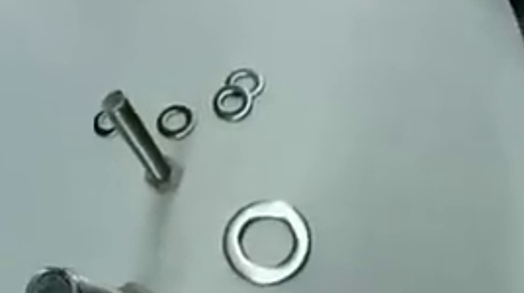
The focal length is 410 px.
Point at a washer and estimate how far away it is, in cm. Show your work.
Pixel: (259, 274)
Endpoints: (237, 211), (298, 272)
Span in the image = √((298 − 237)² + (272 − 211)²) = 86 px
Actual span ≈ 3.7 cm
Depth = focal length × actual span ÷ span in the image = 410 × 3.7 ÷ 86 = 17.6 cm
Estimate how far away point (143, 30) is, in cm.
24.0
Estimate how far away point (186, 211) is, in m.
0.183
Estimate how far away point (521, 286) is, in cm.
13.6
